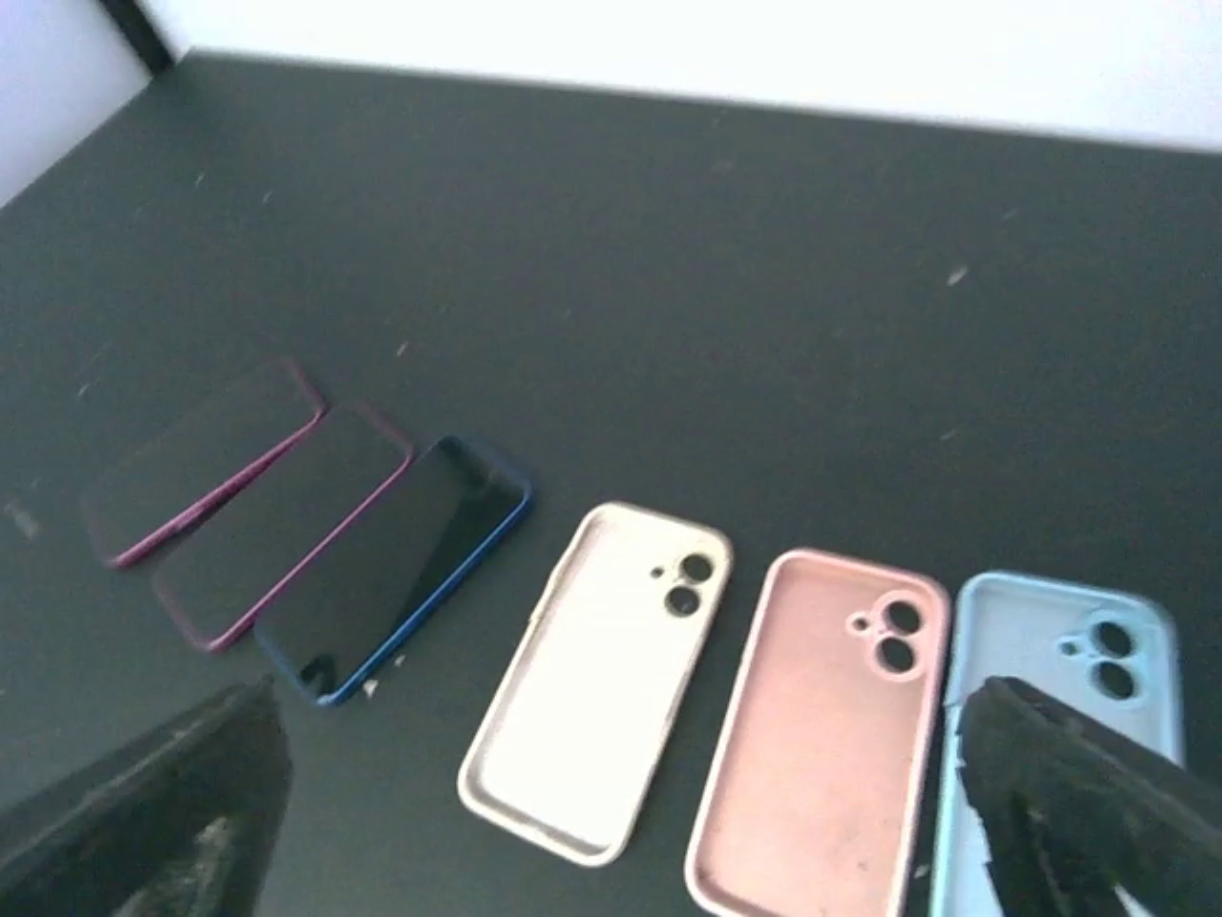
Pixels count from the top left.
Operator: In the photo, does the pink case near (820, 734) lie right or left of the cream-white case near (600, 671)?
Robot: Right
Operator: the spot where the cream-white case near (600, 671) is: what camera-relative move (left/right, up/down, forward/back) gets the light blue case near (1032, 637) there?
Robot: 179 millimetres to the left / 22 millimetres down / 29 millimetres forward
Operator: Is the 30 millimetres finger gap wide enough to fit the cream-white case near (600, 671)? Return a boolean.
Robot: False
